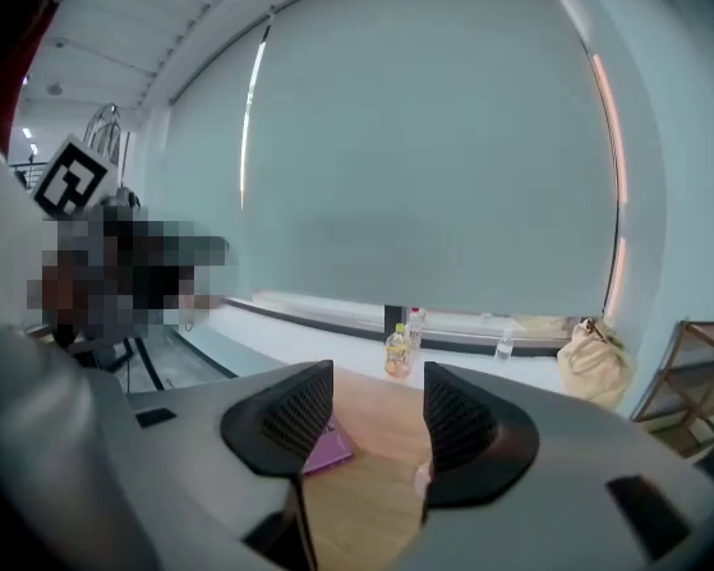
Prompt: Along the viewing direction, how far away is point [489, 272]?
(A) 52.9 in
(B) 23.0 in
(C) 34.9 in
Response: B

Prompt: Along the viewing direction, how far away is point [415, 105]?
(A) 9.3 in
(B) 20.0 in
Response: B

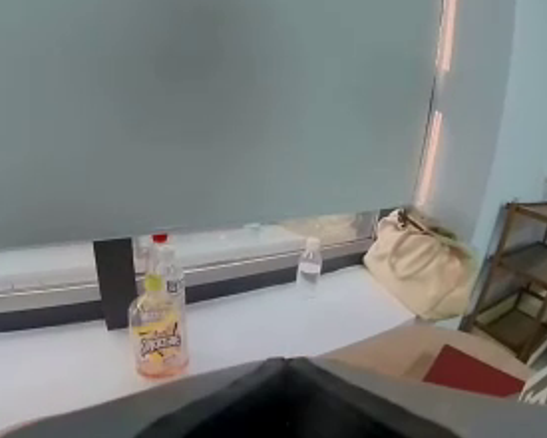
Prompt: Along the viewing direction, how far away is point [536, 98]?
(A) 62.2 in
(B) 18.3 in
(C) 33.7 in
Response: C

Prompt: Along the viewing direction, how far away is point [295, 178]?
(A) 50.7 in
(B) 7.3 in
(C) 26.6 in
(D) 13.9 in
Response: C

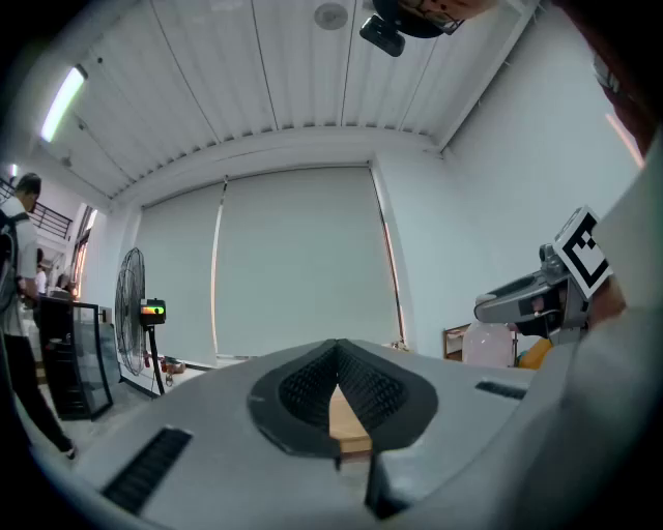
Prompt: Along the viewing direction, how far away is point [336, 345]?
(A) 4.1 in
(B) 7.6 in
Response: A

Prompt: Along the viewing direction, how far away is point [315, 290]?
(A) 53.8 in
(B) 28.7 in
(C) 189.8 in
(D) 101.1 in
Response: A

